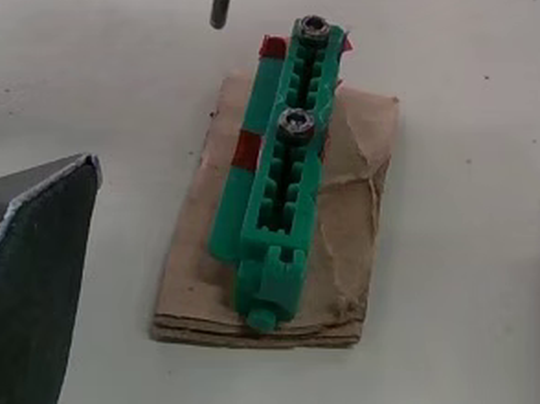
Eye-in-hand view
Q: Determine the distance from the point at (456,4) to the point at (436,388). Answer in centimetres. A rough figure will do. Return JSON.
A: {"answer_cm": 8}
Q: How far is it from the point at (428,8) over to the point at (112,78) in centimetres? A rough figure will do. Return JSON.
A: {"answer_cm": 6}
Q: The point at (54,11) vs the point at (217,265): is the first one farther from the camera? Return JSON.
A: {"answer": true}
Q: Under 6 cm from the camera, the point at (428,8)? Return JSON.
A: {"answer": false}
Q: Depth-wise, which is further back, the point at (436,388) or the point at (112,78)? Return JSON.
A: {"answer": "point at (112,78)"}
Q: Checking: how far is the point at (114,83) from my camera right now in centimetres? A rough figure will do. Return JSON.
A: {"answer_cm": 12}
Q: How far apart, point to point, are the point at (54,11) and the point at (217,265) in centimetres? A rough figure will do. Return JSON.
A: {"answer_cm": 7}
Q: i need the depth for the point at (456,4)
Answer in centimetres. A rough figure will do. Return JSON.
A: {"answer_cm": 14}
